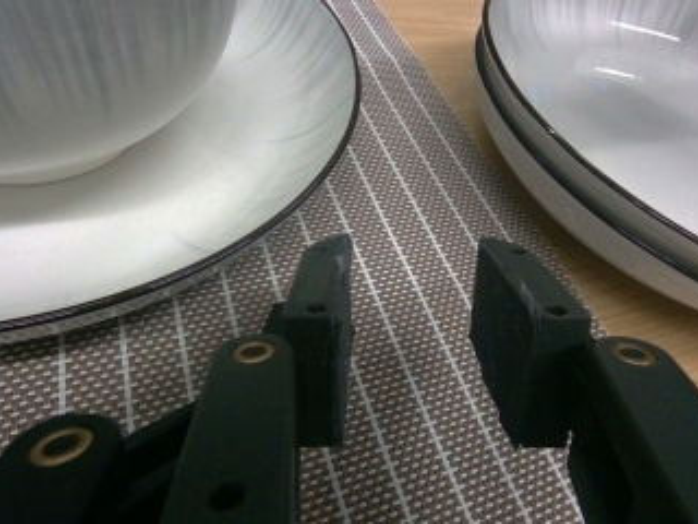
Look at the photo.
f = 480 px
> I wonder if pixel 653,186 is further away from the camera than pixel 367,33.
no
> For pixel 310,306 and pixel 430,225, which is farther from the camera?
From the camera's viewpoint, the farther of pixel 310,306 and pixel 430,225 is pixel 430,225.
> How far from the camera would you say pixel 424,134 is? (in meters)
From the look of it, pixel 424,134 is 0.179 meters from the camera.
